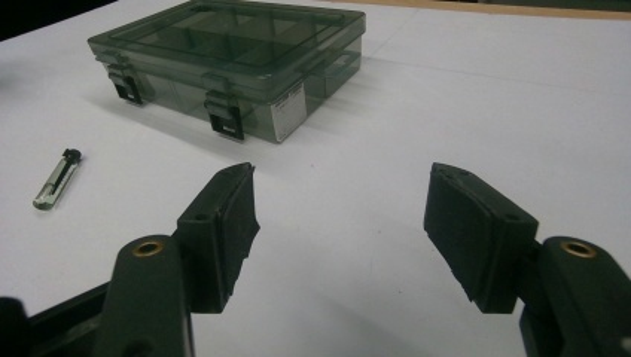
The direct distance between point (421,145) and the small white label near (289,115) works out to four inches.
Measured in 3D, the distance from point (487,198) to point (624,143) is seven inches.
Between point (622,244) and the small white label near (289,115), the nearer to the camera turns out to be point (622,244).
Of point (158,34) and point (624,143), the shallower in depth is point (624,143).
